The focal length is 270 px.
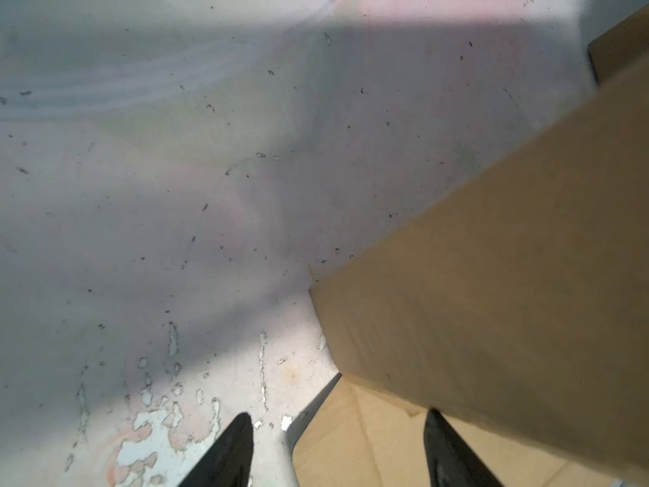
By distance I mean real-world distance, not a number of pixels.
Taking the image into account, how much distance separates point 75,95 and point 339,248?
0.500ft

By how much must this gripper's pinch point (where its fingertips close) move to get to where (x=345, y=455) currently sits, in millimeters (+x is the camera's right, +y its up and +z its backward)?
(10, -67, -74)

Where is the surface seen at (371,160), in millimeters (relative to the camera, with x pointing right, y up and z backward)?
(33, 53, -194)

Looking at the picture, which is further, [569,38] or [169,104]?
[569,38]

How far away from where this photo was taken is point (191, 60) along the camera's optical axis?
0.163 m

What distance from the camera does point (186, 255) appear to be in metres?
0.151

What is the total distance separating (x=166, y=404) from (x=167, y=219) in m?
0.090

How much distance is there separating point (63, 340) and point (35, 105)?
10.4cm

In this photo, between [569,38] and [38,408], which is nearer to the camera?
[38,408]

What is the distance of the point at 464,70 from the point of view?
23.2 centimetres

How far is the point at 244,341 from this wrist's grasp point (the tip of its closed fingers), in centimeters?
8.1

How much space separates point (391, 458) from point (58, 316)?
20.4cm

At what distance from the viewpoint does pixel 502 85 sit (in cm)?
24.6

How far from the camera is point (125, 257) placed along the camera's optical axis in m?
0.142

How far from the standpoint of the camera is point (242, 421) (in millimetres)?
86

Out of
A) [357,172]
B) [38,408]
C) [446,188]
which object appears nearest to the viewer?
[38,408]

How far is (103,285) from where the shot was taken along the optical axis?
0.451 ft

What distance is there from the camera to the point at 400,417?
178 millimetres

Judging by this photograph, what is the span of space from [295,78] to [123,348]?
17.3 cm

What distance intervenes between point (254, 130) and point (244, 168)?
0.022 meters

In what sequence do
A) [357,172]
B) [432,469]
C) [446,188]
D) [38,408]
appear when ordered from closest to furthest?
[432,469] → [38,408] → [357,172] → [446,188]

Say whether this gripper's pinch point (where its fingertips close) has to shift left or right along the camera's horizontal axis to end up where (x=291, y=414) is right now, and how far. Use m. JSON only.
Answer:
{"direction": "left", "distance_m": 0.022}

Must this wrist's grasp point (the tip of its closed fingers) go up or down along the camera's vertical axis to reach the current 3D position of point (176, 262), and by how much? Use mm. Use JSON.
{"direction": "up", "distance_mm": 48}

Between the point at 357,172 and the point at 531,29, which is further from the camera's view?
the point at 531,29

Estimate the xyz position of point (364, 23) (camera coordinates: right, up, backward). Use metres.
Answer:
(0.029, 0.144, -0.204)

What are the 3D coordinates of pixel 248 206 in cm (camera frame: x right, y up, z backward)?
(-4.4, 1.9, -16.4)

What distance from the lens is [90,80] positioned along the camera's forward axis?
0.147m
